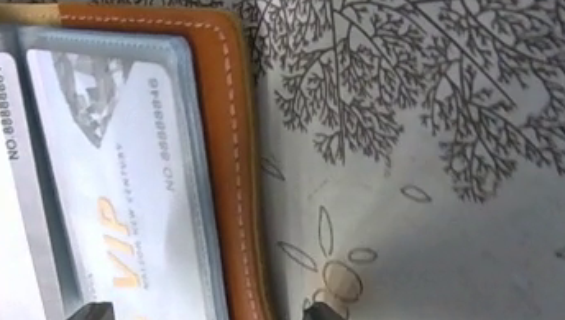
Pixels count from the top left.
* **point [124, 268] depth value (millimeters):** 176
* **point [229, 187] depth value (millimeters):** 147
* **point [390, 7] depth value (millimeters):** 120
* **point [82, 209] depth value (millimeters):** 178
